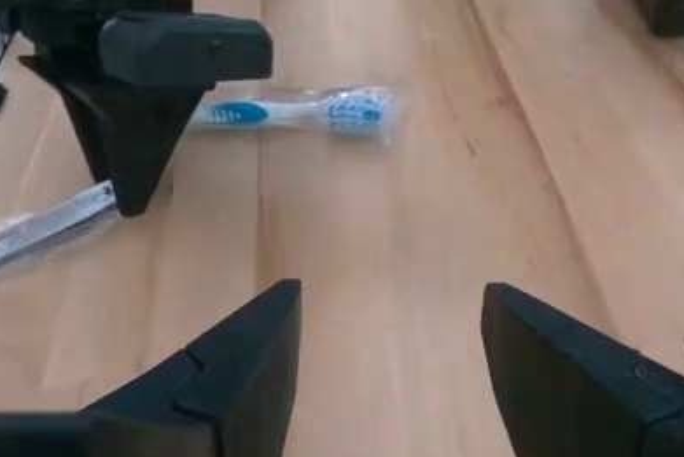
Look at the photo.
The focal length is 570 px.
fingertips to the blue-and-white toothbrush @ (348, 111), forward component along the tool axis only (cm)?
19.0 centimeters.
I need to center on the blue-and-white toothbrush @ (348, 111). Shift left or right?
Left.
